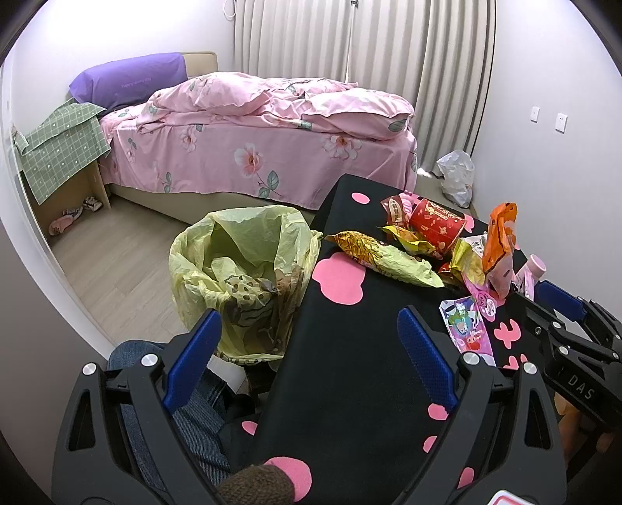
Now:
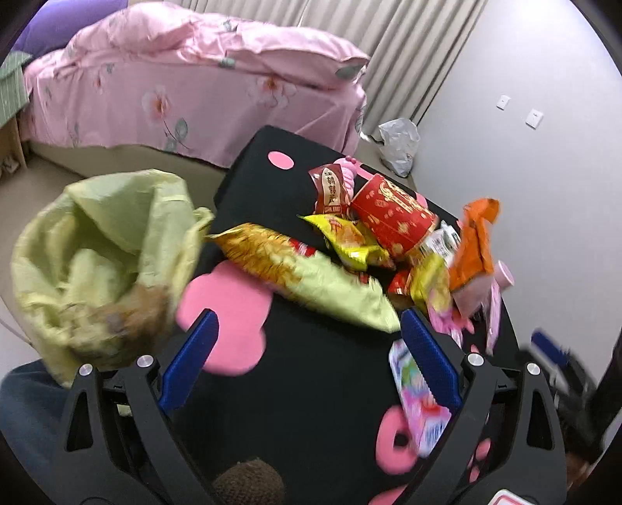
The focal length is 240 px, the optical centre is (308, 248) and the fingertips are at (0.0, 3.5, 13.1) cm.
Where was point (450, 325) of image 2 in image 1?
[485, 295]
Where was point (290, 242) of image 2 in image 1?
[374, 239]
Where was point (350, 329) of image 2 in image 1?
[412, 288]
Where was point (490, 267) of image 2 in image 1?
[509, 249]
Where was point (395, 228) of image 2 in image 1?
[438, 231]
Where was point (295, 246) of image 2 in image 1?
[377, 240]
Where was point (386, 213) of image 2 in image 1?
[431, 222]
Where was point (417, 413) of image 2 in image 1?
[461, 344]
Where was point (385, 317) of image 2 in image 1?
[433, 280]
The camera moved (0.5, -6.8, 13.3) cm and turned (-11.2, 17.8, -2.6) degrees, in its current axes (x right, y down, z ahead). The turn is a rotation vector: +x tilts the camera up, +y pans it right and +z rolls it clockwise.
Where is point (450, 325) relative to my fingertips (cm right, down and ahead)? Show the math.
In image 1: (485, 295)
Lens distortion: large, but it mostly cancels out here
Without the rotation = (485, 295) rotated by (11.2, -17.8, 2.6) degrees = (386, 249)
Disparity in y = 249 - 325 = -76 px
Pixels from centre = 249 - 248 = 1 px
Depth = (focal length × move down - pixels from centre × move ahead) / disparity = (240 × (-6.8) - 1 × 13.3) / (-76) = (-1632 - 13.3) / (-76) = -1645.3 / (-76) = 21.6 cm
Right of the camera ≈ 15.3 cm
Down from the camera ≈ 8.3 cm
From the fingertips = (right, down, depth) - fingertips = (15.3, 8.3, 21.6) - (0.0, 3.5, 13.1) = (15.3, 4.8, 8.5) cm
Between the fingers? no
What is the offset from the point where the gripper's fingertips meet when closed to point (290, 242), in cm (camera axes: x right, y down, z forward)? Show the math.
In image 1: (374, 239)
Lens distortion: small
Without the rotation = (374, 239) rotated by (11.2, -17.8, 2.6) degrees = (300, 193)
Disparity in y = 193 - 242 = -49 px
Pixels from centre = 193 - 248 = -55 px
Depth = (focal length × move down - pixels from centre × move ahead) / disparity = (240 × (-6.8) - (-55) × 13.3) / (-49) = (-1632 - (-731.5)) / (-49) = -900.5 / (-49) = 18.4 cm
Right of the camera = (x - centre x) × depth / focal length = (290 - 308) × 18.4 / 240 = -1.4 cm
Down from the camera = (y - centre y) × depth / focal length = (242 - 248) × 18.4 / 240 = -0.5 cm
From the fingertips = (right, down, depth) - fingertips = (-1.4, -0.5, 18.4) - (0.0, 3.5, 13.1) = (-1.4, -4.0, 5.3) cm
Between the fingers? no
